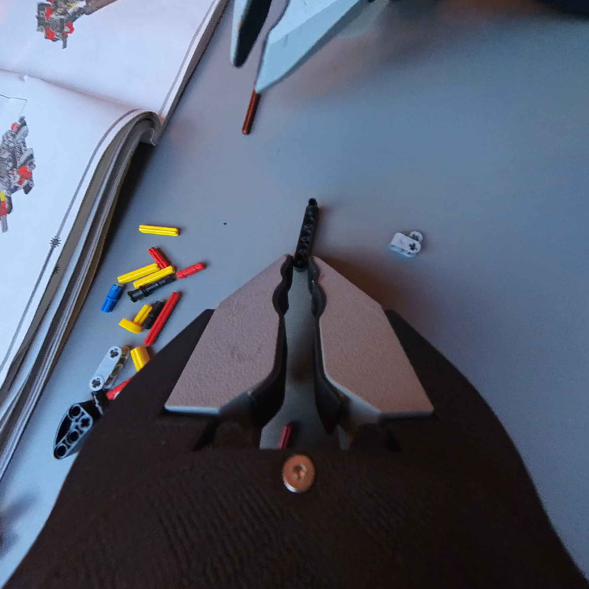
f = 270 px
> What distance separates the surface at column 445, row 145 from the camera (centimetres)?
16.3 centimetres
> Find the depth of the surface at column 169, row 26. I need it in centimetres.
19.1 centimetres
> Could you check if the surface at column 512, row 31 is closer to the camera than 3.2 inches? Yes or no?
no
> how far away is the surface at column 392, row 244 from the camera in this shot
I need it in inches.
5.8 inches
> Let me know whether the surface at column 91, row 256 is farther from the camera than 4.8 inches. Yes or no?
yes
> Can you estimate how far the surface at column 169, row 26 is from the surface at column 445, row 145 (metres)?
0.213 metres
